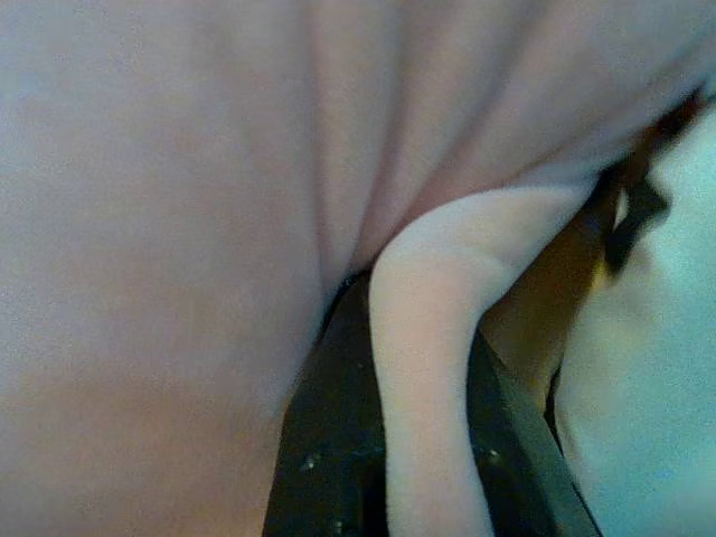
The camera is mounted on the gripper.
Give me the depth of the surface at [407, 335]. Reply in plain English.

Seen from the camera, the surface at [407, 335] lies at a depth of 6.1 centimeters.

Give me the depth of the surface at [111, 480]. Reply in plain English.

Seen from the camera, the surface at [111, 480] lies at a depth of 7.1 centimeters.

Give me the depth of the surface at [308, 137]. Reply in plain English.

Seen from the camera, the surface at [308, 137] lies at a depth of 6.7 centimeters.

Give me the depth of the surface at [31, 351]. Reply in plain English.

Seen from the camera, the surface at [31, 351] lies at a depth of 6.3 centimeters.

Give me the depth of the surface at [150, 406]. Reply in plain English.

Seen from the camera, the surface at [150, 406] lies at a depth of 6.8 centimeters.

